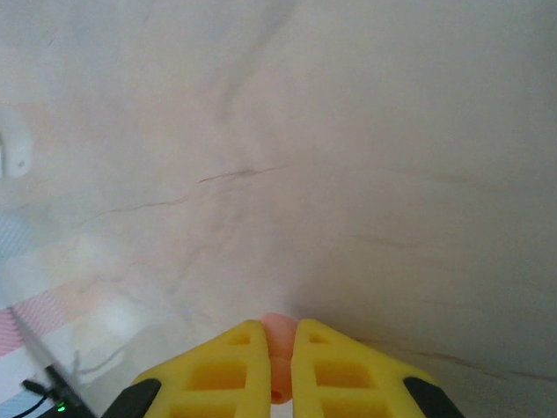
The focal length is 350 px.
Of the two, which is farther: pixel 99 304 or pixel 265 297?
pixel 99 304

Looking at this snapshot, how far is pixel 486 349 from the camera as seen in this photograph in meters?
0.070

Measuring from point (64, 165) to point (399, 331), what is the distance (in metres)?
0.194

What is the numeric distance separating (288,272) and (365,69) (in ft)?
0.191

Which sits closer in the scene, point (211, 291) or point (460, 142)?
point (460, 142)

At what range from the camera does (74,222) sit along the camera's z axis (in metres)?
0.214

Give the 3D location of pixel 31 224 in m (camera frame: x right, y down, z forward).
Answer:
(-0.212, 0.014, 0.292)

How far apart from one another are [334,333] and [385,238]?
0.025 m

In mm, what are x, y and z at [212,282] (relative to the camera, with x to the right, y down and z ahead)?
(-25, 27, 130)

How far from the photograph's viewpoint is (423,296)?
7.5cm

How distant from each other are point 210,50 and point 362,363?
0.085 metres

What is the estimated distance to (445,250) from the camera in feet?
0.226

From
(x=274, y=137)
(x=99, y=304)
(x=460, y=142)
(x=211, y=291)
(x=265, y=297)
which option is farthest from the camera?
(x=99, y=304)

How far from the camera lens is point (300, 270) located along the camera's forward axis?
9.7 cm

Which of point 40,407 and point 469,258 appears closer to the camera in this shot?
point 469,258

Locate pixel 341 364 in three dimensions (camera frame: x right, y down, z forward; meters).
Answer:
(0.013, 0.032, 0.070)

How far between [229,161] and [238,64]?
0.027m

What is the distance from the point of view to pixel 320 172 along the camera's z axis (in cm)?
8.3

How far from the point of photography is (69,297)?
0.284 m

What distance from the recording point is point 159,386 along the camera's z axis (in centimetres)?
6.0

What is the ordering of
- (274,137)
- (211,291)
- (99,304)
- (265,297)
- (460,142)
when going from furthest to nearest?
(99,304), (211,291), (265,297), (274,137), (460,142)

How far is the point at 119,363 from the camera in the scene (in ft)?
0.821

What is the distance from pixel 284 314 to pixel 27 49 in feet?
0.613
